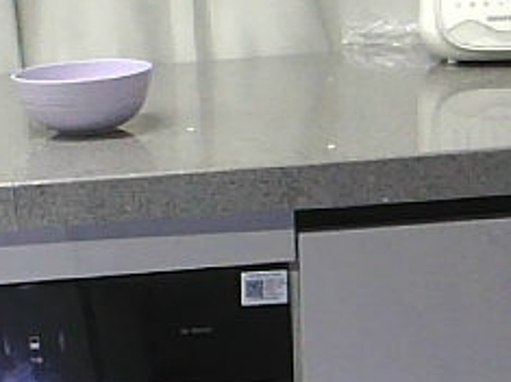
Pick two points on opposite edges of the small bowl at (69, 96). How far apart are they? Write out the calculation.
Physical size ≈ 11.3 cm
Opposite edges: (20, 96), (144, 96)
Size in pixels = 144 − 20 = 124 px
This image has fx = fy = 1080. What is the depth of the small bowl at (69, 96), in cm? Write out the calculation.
Depth = focal length × physical size / size in pixels = 1080 × 11.3 / 124 = 98.4 cm
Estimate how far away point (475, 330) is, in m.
0.93
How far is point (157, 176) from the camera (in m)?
0.86
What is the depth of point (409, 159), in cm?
85.8
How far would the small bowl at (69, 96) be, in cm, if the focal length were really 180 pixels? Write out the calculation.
Depth = focal length × physical size / size in pixels = 180 × 11.3 / 124 = 16.4 cm
